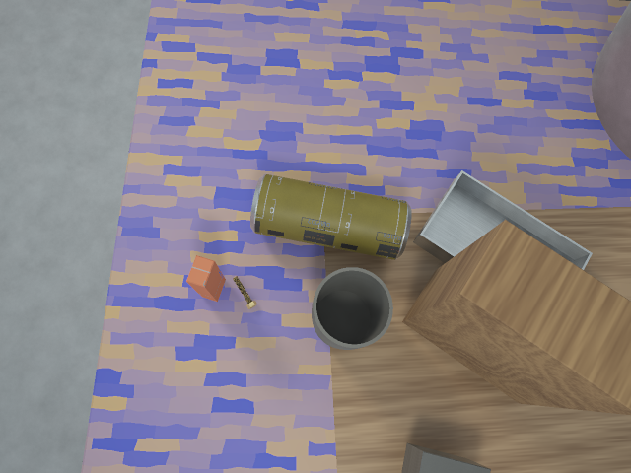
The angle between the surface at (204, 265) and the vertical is 89°.
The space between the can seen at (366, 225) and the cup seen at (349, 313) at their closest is 2.7 cm.
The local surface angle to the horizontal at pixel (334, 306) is 0°.
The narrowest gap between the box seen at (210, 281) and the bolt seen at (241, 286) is 0.6 cm.
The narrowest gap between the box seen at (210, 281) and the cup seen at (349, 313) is 8.0 cm.
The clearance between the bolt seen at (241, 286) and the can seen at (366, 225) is 4.2 cm.
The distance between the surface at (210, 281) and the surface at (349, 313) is 12.9 cm.
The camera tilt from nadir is 17°.
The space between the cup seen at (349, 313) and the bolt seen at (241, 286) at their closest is 4.9 cm.
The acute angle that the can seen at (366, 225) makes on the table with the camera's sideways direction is 10°.
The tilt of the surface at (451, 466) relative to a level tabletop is 0°.
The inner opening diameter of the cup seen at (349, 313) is 5.5 cm.
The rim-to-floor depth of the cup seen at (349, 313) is 7.0 cm.
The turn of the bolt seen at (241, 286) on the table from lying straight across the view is 57°.
